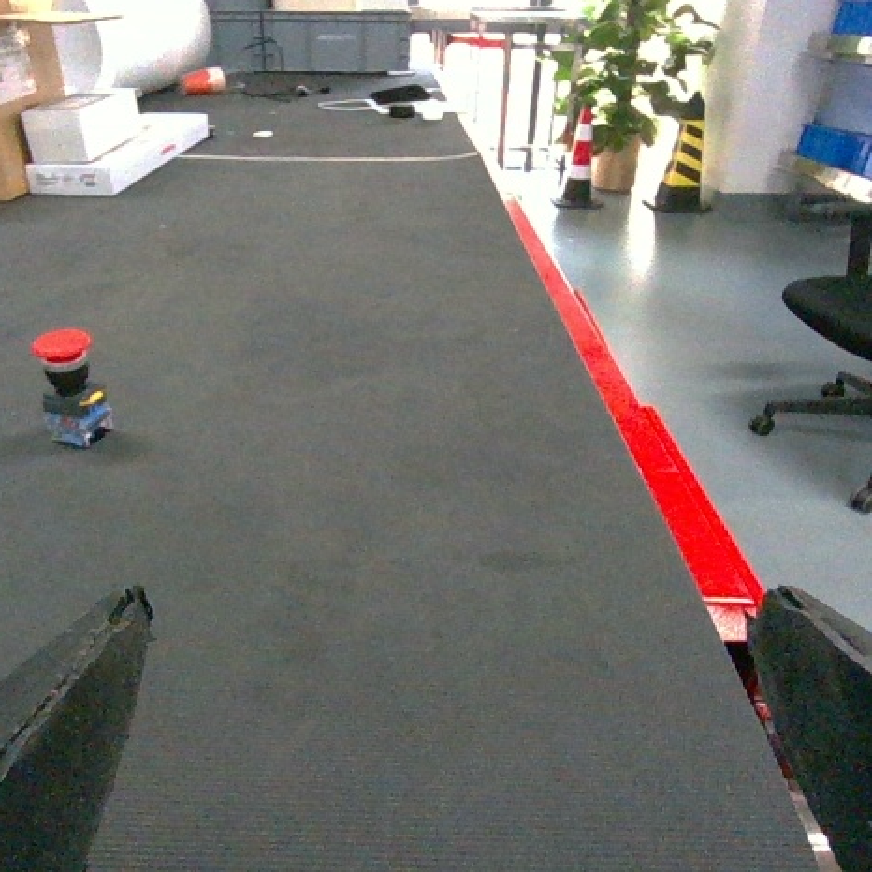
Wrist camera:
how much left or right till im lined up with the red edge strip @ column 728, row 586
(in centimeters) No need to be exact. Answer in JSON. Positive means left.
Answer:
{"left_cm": -19}
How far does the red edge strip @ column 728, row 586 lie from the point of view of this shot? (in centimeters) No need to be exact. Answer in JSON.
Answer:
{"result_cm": 42}
